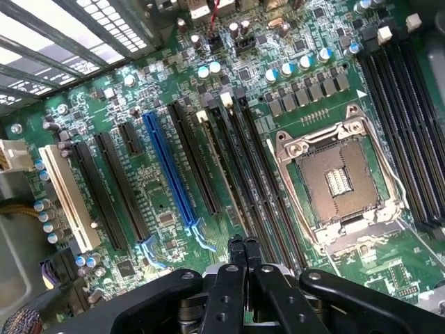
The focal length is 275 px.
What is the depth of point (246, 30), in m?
0.198
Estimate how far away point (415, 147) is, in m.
0.199
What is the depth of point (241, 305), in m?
0.082
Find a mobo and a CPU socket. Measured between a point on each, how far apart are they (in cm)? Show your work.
Mobo: pixel (159, 188), depth ≈ 21.6 cm
CPU socket: pixel (340, 181), depth ≈ 20.7 cm
Gap across the image ≈ 13.9 cm
Depth gap = 21.6 - 20.7 = 0.9 cm
Total distance = √(gap across the image² + depth gap²) = √(13.9² + 0.9²) = 13.9 cm
